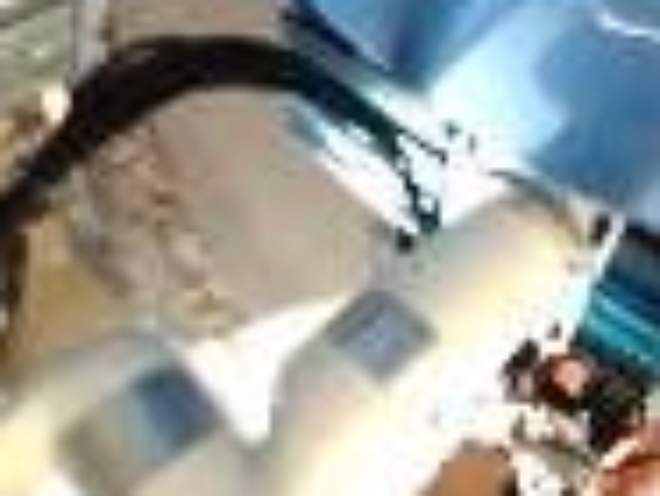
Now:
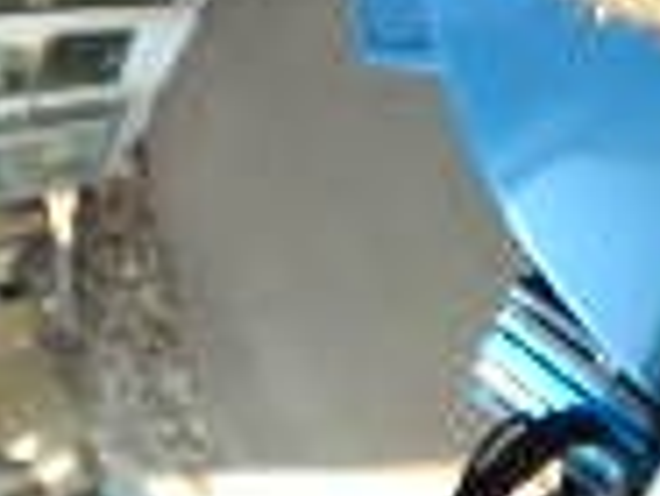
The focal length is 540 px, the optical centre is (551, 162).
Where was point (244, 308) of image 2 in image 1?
[227, 158]
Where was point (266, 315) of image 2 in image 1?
[245, 159]
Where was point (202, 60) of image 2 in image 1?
out of view
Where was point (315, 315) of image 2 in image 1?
[284, 147]
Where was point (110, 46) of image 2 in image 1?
out of view
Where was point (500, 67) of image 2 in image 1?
out of view
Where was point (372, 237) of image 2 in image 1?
hidden
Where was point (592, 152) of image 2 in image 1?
out of view
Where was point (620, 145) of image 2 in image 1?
out of view
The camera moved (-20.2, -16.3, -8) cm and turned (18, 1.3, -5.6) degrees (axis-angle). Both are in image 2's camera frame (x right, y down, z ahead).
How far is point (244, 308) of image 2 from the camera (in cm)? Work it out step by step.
Match in image 1: (227, 158)
Lens distortion: too large to triangulate
Estimated depth ≈ 262.7 cm
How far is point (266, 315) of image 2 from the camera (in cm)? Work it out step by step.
Match in image 1: (245, 159)
Lens distortion: too large to triangulate
Estimated depth ≈ 247.2 cm
